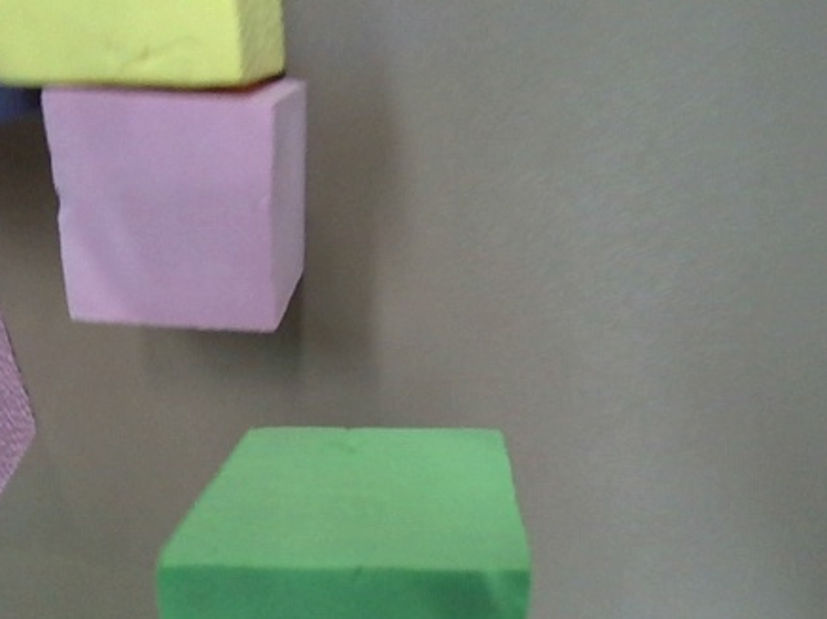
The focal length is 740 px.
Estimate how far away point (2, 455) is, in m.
0.256
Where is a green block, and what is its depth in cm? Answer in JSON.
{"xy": [347, 570], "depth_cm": 11.1}
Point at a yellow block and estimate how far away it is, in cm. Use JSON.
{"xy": [72, 12], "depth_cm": 17.0}
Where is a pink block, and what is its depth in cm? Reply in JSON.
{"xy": [178, 186], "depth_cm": 19.0}
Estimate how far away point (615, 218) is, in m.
0.249
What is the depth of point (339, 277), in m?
0.260
